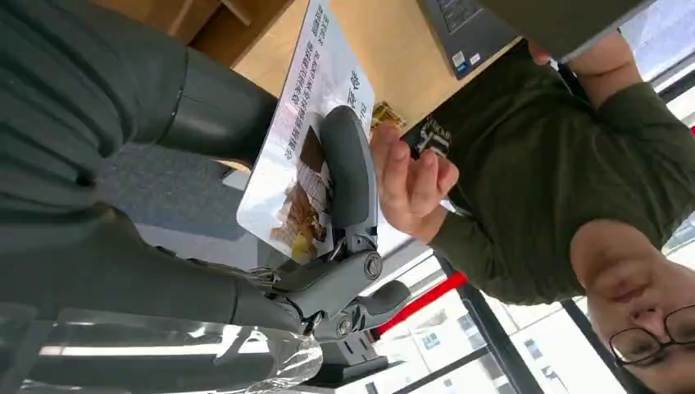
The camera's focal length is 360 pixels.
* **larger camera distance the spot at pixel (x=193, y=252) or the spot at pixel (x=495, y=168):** spot at pixel (x=193, y=252)
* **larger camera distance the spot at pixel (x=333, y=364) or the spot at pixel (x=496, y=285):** spot at pixel (x=333, y=364)
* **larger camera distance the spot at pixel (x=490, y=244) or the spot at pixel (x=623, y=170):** spot at pixel (x=490, y=244)
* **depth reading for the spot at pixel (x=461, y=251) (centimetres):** 73.2
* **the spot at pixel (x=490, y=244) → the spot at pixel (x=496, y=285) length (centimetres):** 8.9
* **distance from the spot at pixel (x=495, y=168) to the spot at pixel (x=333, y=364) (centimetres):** 75.9
